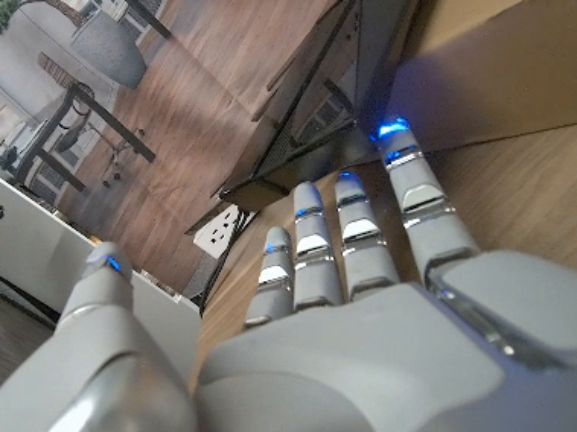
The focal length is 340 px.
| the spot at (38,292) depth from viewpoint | 138.7cm |
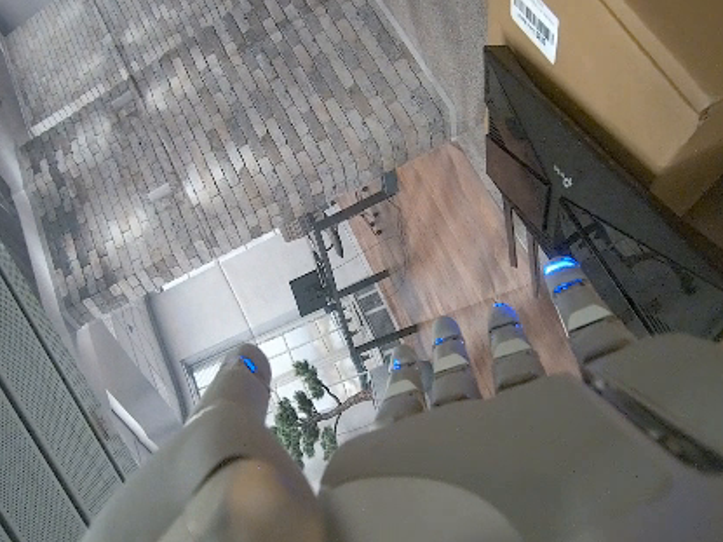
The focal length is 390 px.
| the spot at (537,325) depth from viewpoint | 62.2cm |
